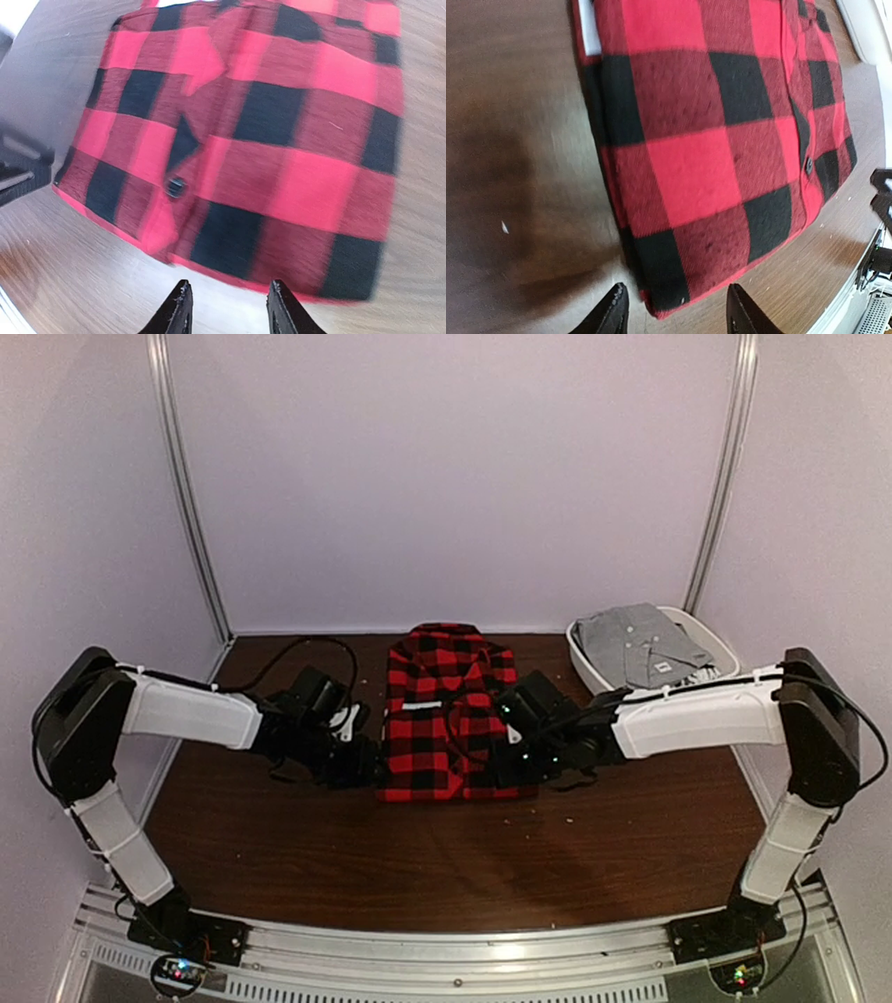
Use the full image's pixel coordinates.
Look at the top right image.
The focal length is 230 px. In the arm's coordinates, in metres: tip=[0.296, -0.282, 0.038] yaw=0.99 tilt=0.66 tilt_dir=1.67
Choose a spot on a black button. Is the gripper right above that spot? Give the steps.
Black button: at (808, 165)
Spot straight below the gripper: (667, 286)
Error right in the picture ≈ 0.109 m
Error up in the picture ≈ 0.057 m
Picture right, in the arm's axes = (cos(yaw), sin(yaw)) = (cos(0.99), sin(0.99)) = (0.549, 0.836)
Picture up, in the arm's axes = (-sin(yaw), cos(yaw)) = (-0.836, 0.549)
Move = error right × picture right + error up × picture up = 0.109 × (0.549, 0.836) + 0.057 × (-0.836, 0.549) = (0.012, 0.122) m
New position = tip + move = (0.296, -0.282) + (0.012, 0.122) = (0.308, -0.160) m
Distance to move = √(0.012² + 0.122²) = 0.123 m
Lined up (within 0.02 m)? 0.123 ≥ 0.02, so no
